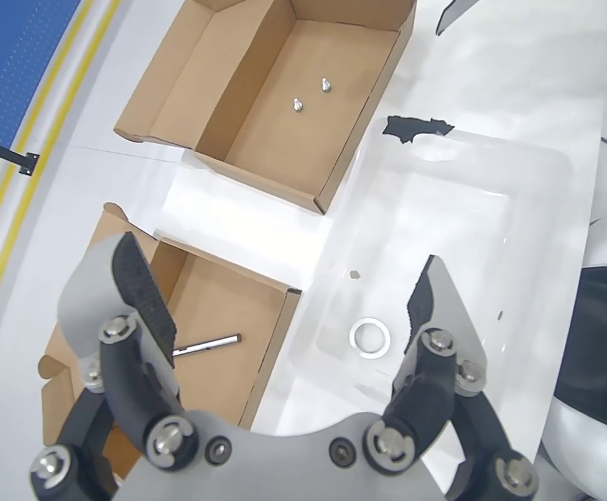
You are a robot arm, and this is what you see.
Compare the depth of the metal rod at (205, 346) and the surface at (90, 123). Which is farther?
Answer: the surface at (90, 123)
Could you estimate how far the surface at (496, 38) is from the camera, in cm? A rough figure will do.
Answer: 42 centimetres
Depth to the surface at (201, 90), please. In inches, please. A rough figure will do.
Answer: 19 inches
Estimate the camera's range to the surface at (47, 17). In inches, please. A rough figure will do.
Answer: 54 inches
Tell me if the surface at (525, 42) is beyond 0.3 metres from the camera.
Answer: yes
